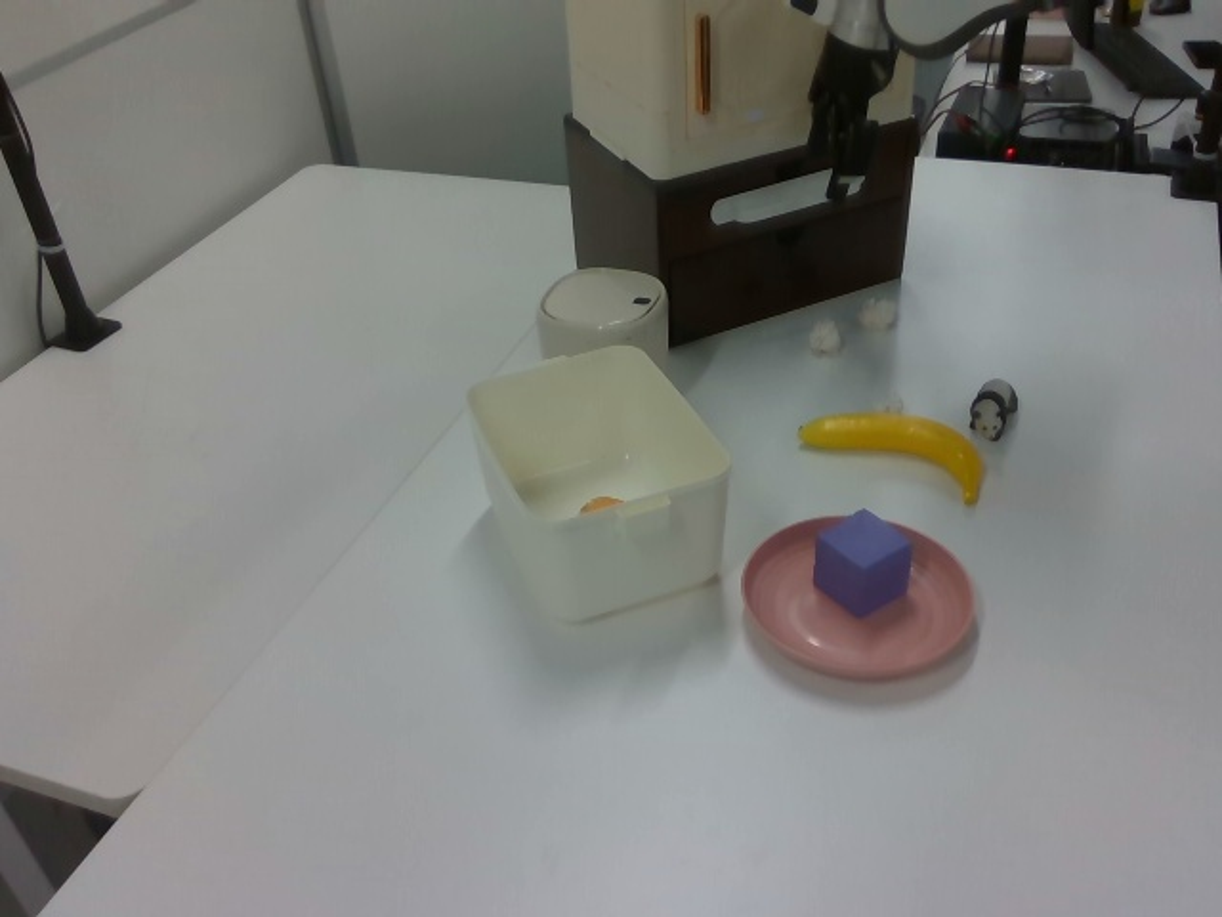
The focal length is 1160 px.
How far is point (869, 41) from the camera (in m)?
1.12
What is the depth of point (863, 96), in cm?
117.7
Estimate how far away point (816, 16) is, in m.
1.15
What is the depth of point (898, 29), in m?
1.00
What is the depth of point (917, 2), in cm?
97.6
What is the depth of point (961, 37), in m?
0.98
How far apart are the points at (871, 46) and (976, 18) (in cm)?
17.3
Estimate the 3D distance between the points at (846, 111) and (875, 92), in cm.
3.3
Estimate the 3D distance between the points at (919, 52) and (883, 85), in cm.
16.5
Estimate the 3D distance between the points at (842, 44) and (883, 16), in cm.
14.7
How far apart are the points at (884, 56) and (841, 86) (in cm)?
5.1
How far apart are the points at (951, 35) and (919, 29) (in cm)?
2.7
